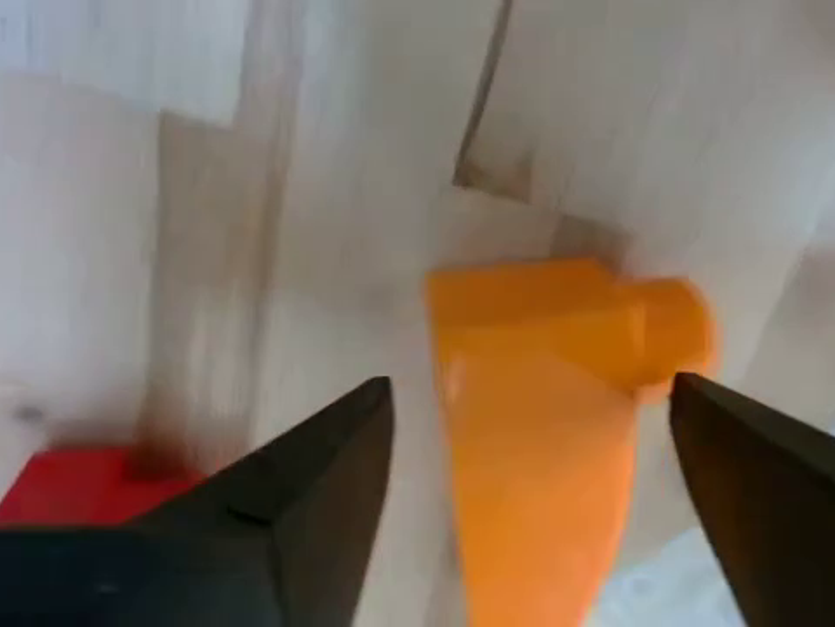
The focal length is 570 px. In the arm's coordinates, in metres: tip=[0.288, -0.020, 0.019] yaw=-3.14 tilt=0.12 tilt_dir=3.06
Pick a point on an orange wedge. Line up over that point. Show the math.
Orange wedge: pixel (552, 418)
Spot straight below the gripper: (544, 408)
Gap right in the picture ≈ 0.000 m
Gap up in the picture ≈ 0.000 m
Picture right, in the arm's axes = (cos(yaw), sin(yaw)) = (cos(-3.14), sin(-3.14)) = (-1.000, -0.002)
Picture up, in the arm's axes = (-sin(yaw), cos(yaw)) = (0.002, -1.000)
Move = gap right × picture right + gap up × picture up = 0.000 × (-1.000, -0.002) + 0.000 × (0.002, -1.000) = (0.000, 0.000) m
Target = tip + move = (0.288, -0.020) + (0.000, 0.000) = (0.288, -0.020) m
Length of the move = √(0.000² + 0.000²) = 0.000 m
Lined up already (within 0.02 m)? 0.000 < 0.02, so yes
